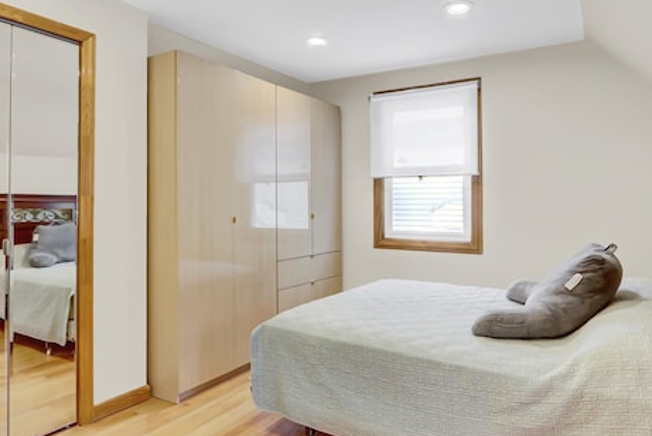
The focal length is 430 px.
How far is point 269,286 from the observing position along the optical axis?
11.4ft

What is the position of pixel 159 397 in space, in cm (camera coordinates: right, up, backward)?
(-105, -114, -291)

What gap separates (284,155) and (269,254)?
0.82 metres

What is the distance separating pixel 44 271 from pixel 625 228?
3.69 metres

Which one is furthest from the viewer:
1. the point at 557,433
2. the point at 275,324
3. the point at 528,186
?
the point at 528,186

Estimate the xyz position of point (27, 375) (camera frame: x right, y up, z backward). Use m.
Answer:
(-1.55, -0.83, -2.45)

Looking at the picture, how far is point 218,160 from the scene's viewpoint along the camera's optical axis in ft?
9.95

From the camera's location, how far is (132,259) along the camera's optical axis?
2806 mm

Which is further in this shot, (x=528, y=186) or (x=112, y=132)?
(x=528, y=186)

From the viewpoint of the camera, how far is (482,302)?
2.50 meters

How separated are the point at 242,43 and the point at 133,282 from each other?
6.17 feet

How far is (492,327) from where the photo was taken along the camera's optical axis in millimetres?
1837

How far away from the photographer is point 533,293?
1.96 metres

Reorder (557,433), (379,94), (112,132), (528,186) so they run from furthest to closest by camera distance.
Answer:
(379,94)
(528,186)
(112,132)
(557,433)

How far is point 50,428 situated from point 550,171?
3.61m

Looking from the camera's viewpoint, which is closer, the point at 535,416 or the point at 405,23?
the point at 535,416

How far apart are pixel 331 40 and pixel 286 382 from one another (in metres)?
2.39

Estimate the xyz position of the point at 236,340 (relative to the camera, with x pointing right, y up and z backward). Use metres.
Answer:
(-0.63, -0.88, -3.22)

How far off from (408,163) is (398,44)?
1.06 m

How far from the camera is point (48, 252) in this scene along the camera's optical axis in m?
2.49

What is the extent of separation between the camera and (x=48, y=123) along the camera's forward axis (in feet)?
8.02

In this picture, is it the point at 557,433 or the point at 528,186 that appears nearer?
the point at 557,433

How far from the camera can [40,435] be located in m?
2.46
